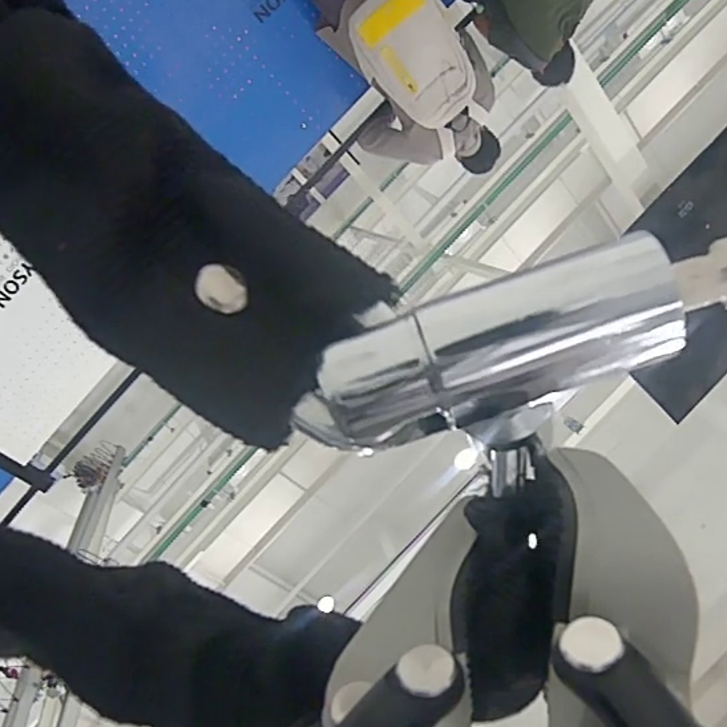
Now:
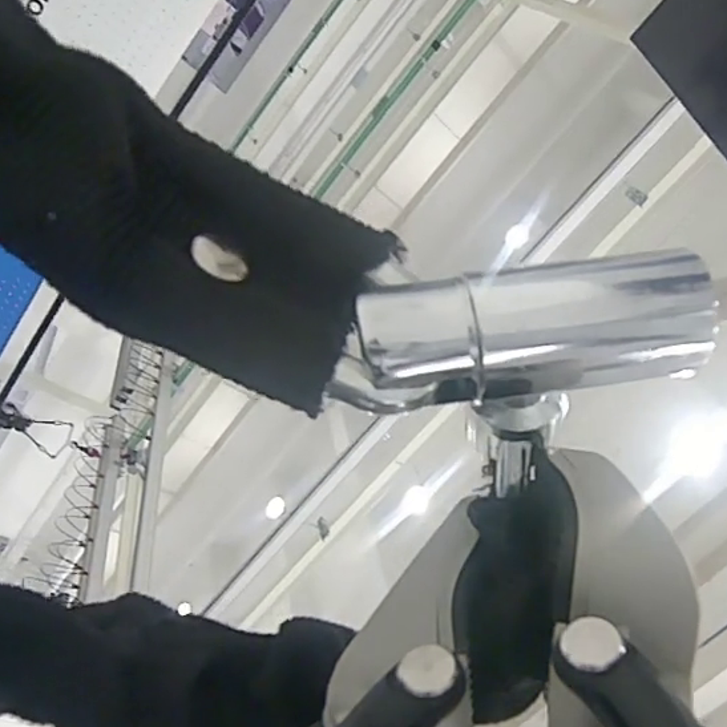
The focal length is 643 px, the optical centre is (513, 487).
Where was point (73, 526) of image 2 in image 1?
out of view
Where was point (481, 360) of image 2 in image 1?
moved
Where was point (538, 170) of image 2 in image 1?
hidden
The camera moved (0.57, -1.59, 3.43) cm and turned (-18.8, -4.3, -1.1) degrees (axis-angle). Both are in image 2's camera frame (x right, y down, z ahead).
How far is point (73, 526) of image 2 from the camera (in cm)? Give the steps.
Match in image 1: out of view, so can't triangulate
Depth ~ 602.9 cm
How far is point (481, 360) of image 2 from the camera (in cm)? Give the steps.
Match in image 1: it moved, so can't triangulate
Depth ~ 10.3 cm
